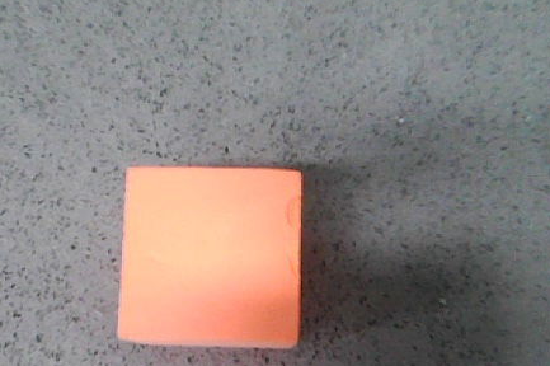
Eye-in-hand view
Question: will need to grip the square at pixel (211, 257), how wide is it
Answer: 6.0 cm

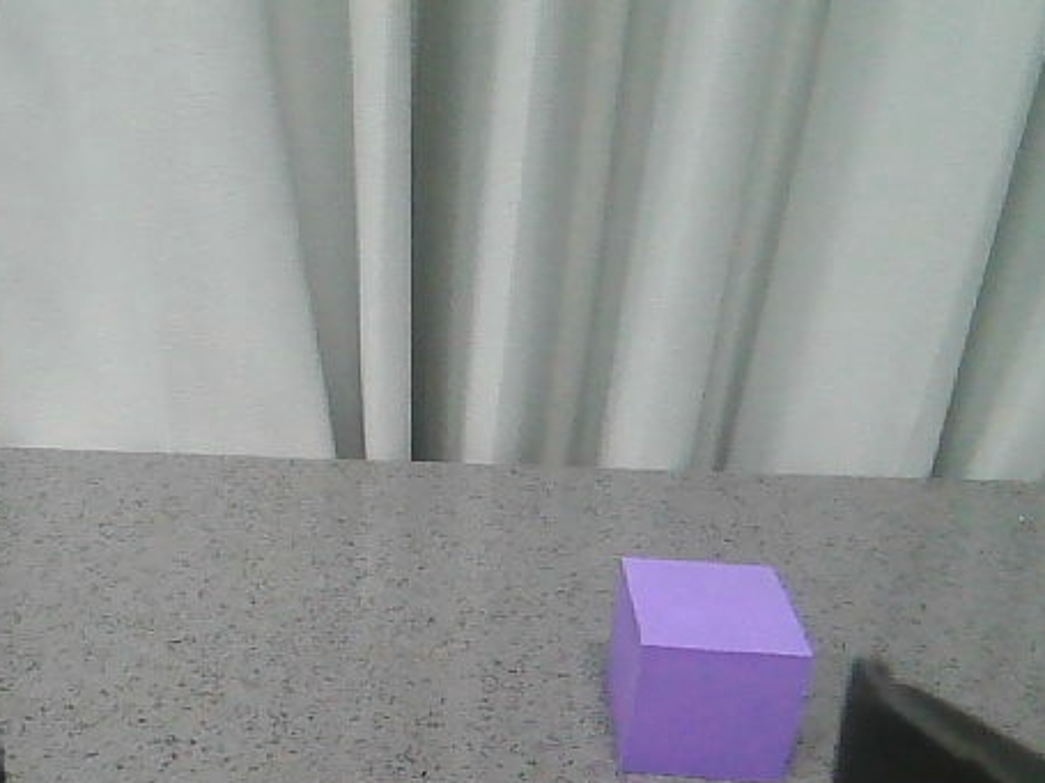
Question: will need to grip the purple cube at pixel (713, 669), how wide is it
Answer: 7.6 cm

